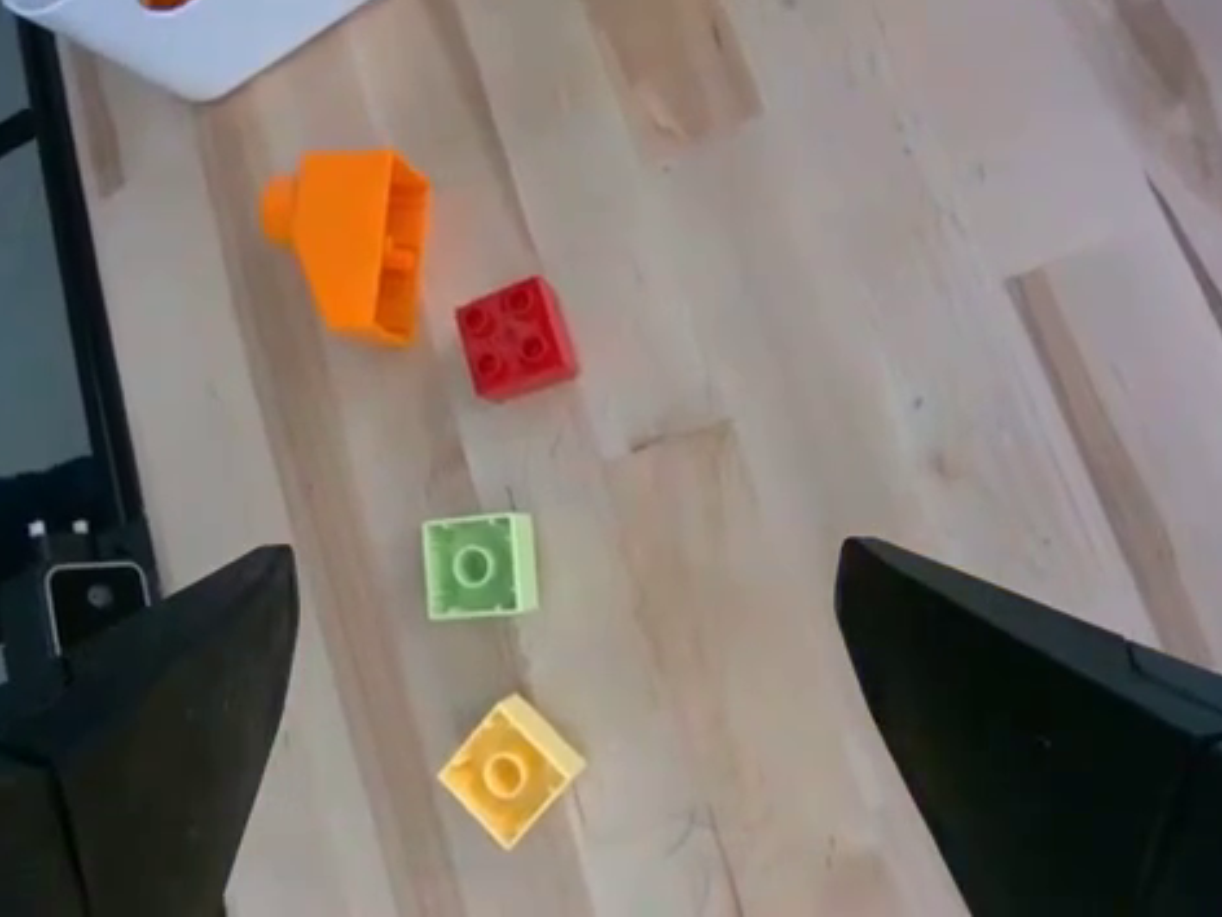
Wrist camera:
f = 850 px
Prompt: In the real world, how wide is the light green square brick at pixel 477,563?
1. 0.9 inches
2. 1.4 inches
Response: 2. 1.4 inches

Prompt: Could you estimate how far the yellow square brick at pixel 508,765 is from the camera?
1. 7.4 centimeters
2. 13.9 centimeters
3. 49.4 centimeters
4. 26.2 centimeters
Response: 4. 26.2 centimeters

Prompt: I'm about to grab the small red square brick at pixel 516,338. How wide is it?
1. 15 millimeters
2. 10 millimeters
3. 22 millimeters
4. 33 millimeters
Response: 4. 33 millimeters

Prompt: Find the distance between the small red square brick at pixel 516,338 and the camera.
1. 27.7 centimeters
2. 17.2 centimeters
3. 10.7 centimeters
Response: 1. 27.7 centimeters

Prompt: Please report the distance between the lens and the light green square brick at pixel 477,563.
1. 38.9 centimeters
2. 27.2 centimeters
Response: 2. 27.2 centimeters

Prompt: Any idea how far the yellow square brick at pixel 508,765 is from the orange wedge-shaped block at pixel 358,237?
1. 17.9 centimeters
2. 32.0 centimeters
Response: 1. 17.9 centimeters

